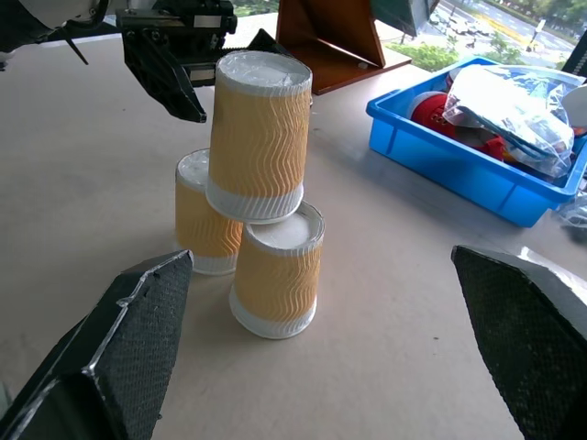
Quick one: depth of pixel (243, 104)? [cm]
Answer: 19.4 cm
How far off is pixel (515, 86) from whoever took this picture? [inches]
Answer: 19.0 in
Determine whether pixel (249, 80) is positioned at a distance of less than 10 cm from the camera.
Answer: no
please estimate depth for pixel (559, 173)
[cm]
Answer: 40.0 cm
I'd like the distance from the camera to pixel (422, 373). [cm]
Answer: 25.5 cm
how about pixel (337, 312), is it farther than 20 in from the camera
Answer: no
